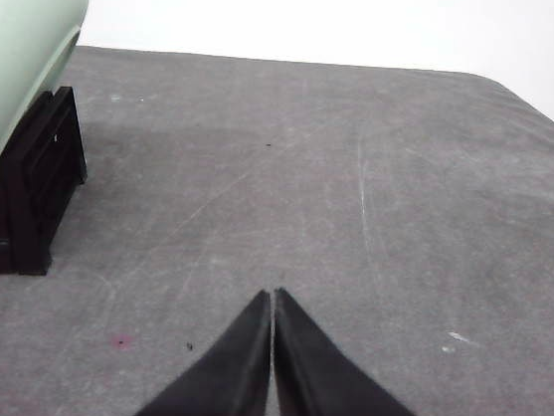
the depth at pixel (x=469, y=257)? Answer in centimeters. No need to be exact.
~34 cm
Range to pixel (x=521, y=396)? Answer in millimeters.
~243 mm
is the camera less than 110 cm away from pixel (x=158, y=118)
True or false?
True
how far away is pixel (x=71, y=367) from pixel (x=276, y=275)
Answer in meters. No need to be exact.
~0.13 m
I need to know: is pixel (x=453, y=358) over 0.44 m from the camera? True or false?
False
